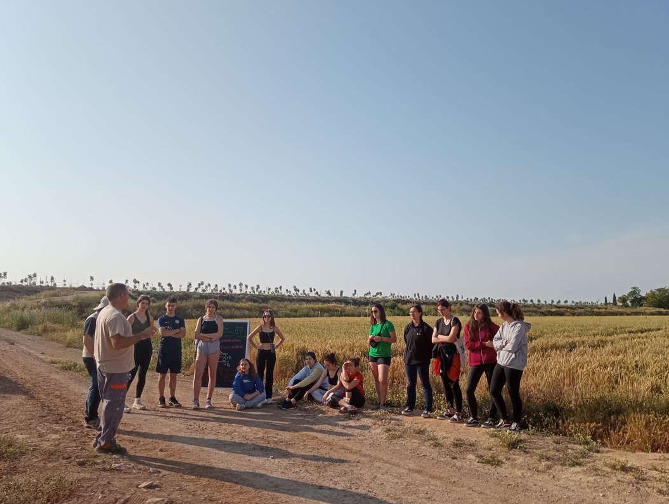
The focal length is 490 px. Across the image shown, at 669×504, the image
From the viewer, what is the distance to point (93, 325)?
7.69m

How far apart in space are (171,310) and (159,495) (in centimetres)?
500

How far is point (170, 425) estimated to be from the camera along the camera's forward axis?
25.5 feet

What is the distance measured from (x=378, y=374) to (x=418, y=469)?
12.2ft

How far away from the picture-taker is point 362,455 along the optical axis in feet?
21.2

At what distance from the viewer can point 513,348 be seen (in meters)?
7.28

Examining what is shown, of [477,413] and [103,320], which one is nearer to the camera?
[103,320]

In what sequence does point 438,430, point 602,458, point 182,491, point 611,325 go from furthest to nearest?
point 611,325 → point 438,430 → point 602,458 → point 182,491

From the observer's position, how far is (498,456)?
6.34 meters

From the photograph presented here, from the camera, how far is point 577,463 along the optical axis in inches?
231

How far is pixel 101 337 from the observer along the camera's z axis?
20.5ft

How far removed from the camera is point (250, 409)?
368 inches

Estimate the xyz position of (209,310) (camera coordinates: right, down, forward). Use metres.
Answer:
(-2.41, 1.13, 9.37)

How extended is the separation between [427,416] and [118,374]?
16.5 feet

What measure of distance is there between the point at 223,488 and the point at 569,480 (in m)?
3.83

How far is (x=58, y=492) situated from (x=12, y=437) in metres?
2.53

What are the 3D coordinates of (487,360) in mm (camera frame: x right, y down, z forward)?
(2494, 1777, 7954)

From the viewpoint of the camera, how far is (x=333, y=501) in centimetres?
485

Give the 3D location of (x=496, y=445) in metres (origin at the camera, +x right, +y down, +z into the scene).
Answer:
(2.21, 2.66, 6.70)

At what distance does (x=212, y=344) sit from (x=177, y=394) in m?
2.42

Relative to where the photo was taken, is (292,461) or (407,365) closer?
(292,461)

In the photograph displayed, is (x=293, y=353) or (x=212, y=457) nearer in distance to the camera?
(x=212, y=457)

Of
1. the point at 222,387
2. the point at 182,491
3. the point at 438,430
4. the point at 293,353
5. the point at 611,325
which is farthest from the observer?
the point at 611,325
